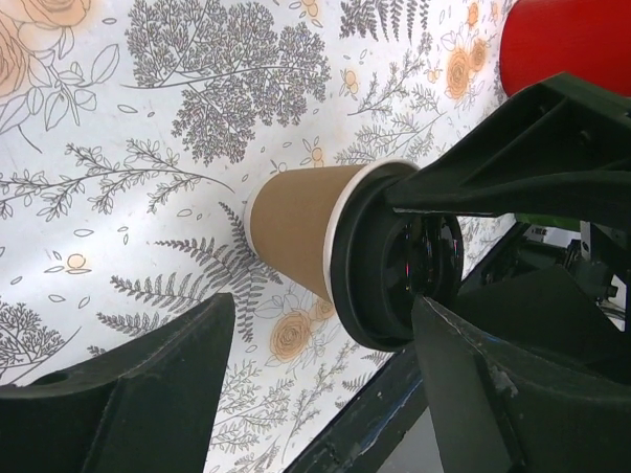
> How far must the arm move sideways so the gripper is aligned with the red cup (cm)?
25.8 cm to the right
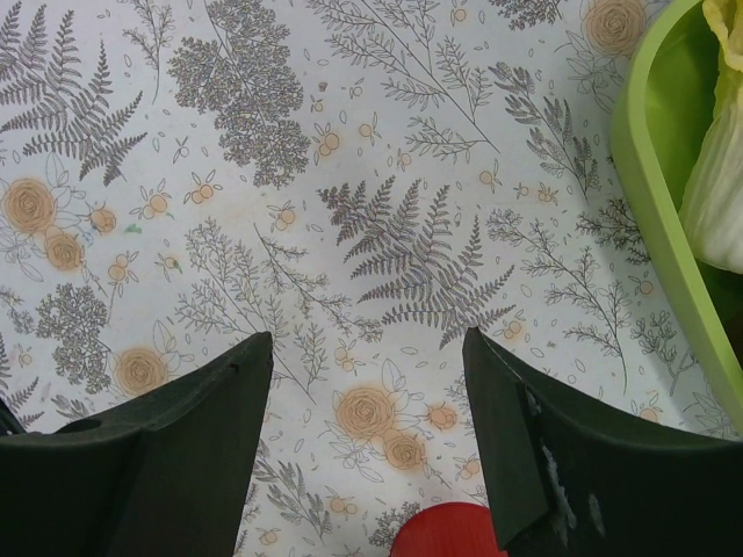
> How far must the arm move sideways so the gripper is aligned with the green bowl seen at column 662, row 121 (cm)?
19.1 cm to the right
